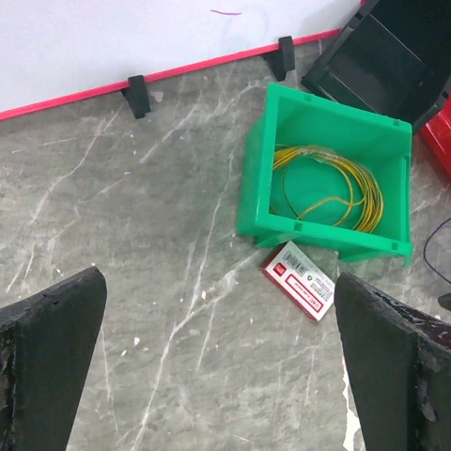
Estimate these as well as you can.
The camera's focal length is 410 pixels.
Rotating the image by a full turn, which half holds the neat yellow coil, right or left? Right
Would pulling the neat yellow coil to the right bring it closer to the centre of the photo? No
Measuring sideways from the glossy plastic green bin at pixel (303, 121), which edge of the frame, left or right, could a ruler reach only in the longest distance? Left
